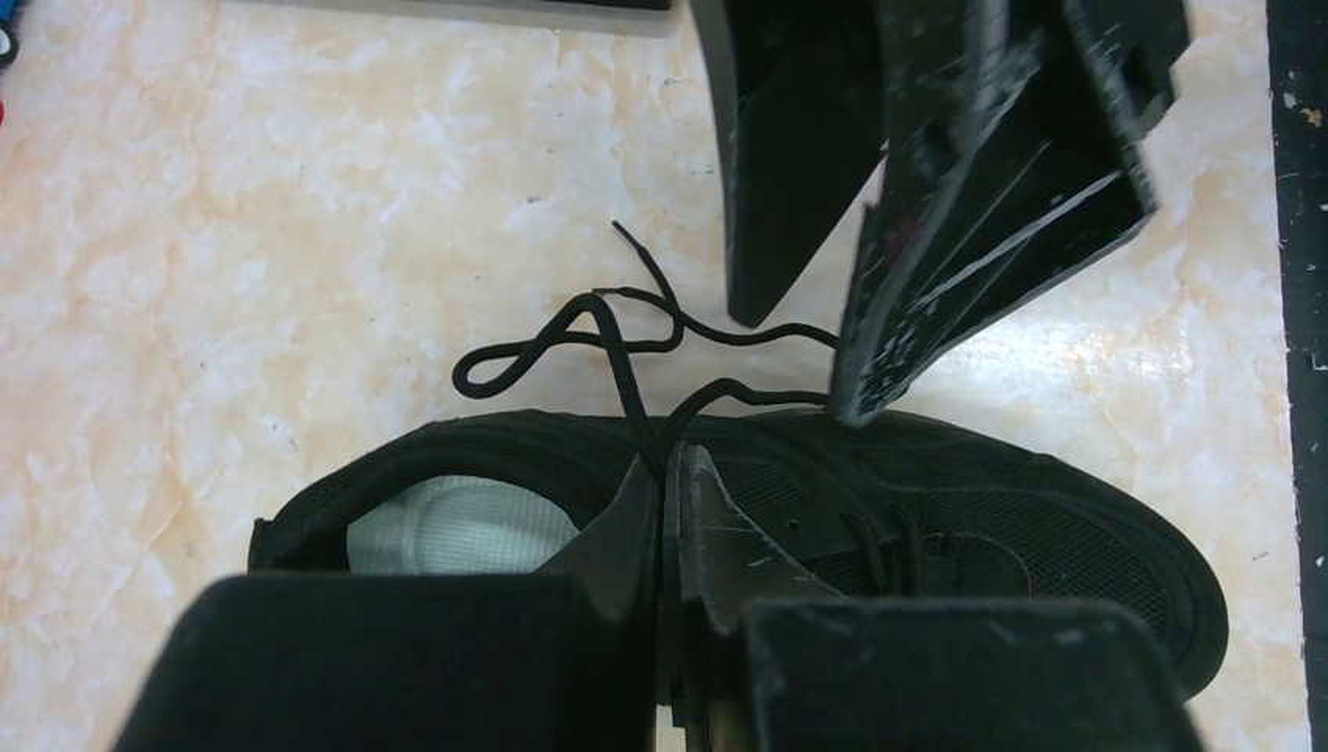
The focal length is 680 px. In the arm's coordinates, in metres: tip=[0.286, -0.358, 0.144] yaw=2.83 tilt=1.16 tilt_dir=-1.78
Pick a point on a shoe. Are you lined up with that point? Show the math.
Shoe: at (915, 509)
Going straight down, the gripper lands at: (744, 510)
Gap right in the image ≈ 0.057 m
Gap up in the image ≈ -0.006 m
Image right, in the arm's axes = (cos(yaw), sin(yaw)) = (cos(2.83), sin(2.83)) = (-0.952, 0.307)
Image up, in the arm's axes = (-sin(yaw), cos(yaw)) = (-0.307, -0.952)
Move = gap right · image right + gap up · image up = 0.057 · (-0.952, 0.307) + (-0.006) · (-0.307, -0.952) = (-0.052, 0.023) m
Goal = tip + move = (0.286, -0.358) + (-0.052, 0.023) = (0.234, -0.335) m
Distance to move = √((-0.052)² + 0.023²) = 0.057 m
Lined up (within 0.02 m)? 0.057 ≥ 0.02, so no
